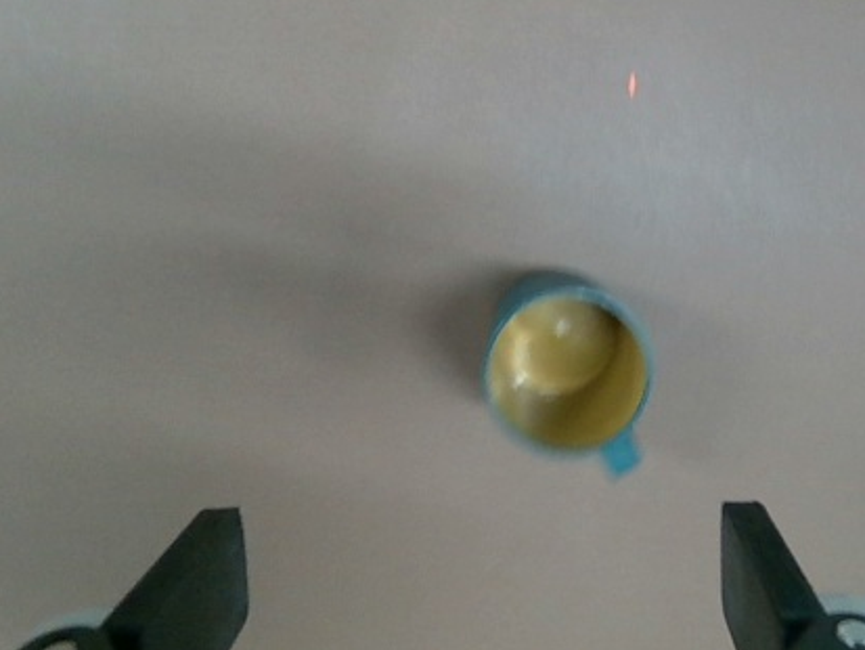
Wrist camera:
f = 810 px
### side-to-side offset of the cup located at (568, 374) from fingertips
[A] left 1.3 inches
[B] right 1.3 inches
B

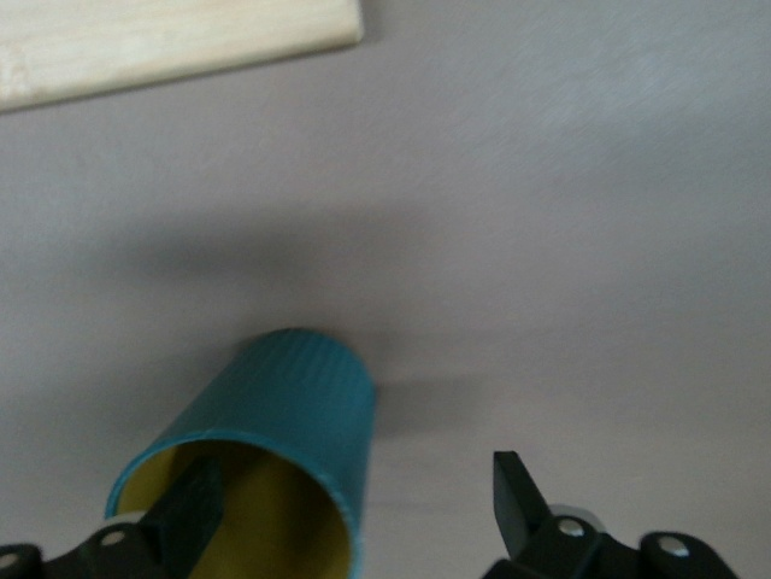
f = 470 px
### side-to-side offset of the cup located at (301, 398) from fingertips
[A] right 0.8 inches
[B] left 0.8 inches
B

